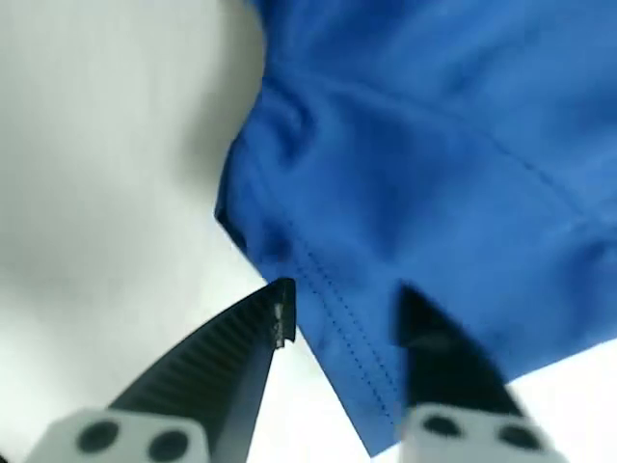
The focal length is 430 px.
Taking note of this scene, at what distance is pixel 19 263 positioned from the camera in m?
0.14

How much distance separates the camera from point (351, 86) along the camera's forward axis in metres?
0.12

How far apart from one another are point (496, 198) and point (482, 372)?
0.06m

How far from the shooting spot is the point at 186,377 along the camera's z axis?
0.09 m

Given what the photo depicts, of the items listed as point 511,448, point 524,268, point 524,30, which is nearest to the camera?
point 511,448

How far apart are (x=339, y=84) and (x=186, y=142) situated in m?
0.05

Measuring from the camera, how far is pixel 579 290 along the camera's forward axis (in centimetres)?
14.4

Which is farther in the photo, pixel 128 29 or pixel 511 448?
pixel 128 29

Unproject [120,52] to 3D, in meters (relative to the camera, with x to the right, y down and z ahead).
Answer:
(-0.053, -0.048, 0.117)

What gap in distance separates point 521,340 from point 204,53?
5.37 inches

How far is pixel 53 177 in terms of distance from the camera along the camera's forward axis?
131 mm

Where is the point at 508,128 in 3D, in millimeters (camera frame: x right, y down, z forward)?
(54, -29, 124)

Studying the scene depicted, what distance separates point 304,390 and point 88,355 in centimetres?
7.9

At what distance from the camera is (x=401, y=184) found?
13.0cm

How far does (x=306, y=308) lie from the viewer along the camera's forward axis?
143 mm

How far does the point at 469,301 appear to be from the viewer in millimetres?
145

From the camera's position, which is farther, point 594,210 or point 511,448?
point 594,210
